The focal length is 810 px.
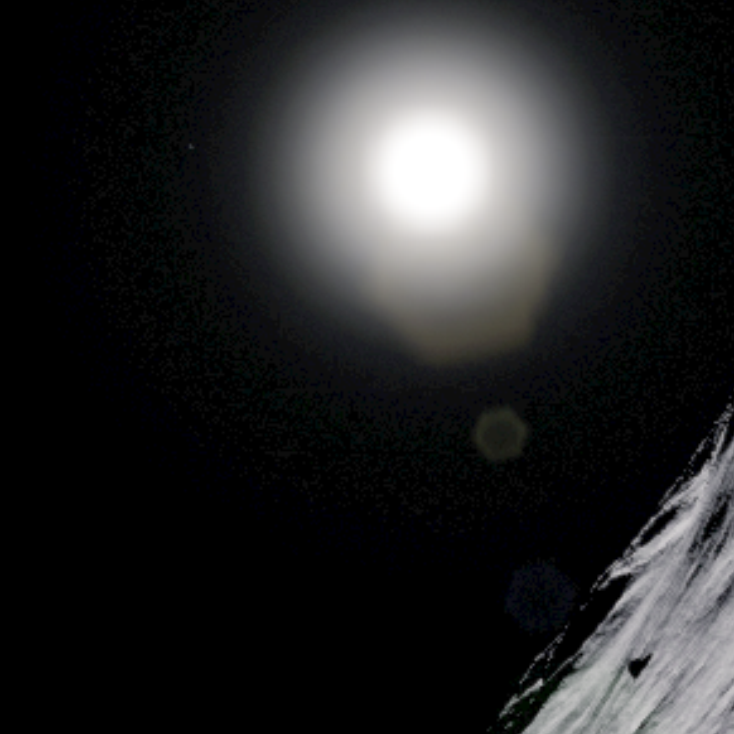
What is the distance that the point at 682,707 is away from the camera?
98.6 feet

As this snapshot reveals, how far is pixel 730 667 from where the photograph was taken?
25.8 m

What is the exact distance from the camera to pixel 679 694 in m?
33.2

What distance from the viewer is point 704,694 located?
2691 centimetres

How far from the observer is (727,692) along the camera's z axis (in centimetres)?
2315

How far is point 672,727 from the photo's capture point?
2887 cm
